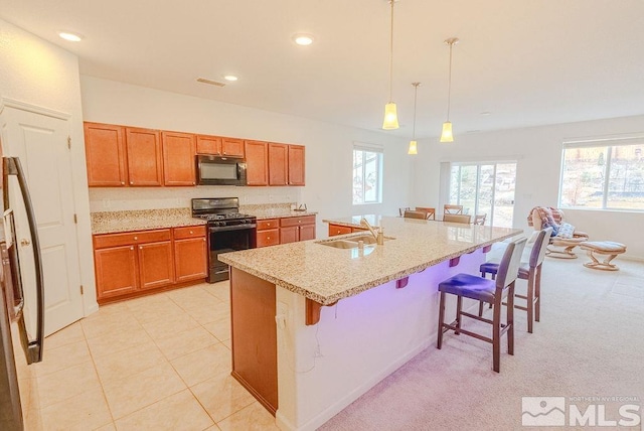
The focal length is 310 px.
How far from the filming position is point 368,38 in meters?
2.68

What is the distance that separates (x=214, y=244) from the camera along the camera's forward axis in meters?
4.19

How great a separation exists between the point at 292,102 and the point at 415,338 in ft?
12.1

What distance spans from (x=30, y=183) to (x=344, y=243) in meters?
2.68

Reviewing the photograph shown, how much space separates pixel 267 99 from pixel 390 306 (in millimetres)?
3539

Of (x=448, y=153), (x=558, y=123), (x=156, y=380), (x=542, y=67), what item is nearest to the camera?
(x=156, y=380)

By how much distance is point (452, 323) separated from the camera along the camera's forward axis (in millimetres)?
2719

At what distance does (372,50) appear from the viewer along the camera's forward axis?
2908 mm

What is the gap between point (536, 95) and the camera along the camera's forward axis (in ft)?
14.0

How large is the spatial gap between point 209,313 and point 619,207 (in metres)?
7.23

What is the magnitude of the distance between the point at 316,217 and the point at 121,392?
4.34 meters

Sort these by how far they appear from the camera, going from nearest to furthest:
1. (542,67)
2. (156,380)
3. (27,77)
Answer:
(156,380) → (27,77) → (542,67)

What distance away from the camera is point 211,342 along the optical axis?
8.79ft

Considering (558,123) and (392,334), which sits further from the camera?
(558,123)

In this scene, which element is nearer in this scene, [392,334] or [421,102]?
[392,334]

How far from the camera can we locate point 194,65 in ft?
10.8

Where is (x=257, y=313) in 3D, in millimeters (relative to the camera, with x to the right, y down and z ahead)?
(-397, 600, 1915)

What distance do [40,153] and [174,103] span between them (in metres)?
1.87

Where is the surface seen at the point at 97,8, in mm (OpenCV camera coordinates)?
(-1604, -1475, 2232)

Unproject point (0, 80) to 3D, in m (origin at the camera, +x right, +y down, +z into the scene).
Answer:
(-2.48, -1.04, 2.41)

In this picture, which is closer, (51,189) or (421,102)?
(51,189)

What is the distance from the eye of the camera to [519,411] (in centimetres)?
190

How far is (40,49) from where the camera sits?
8.84 ft
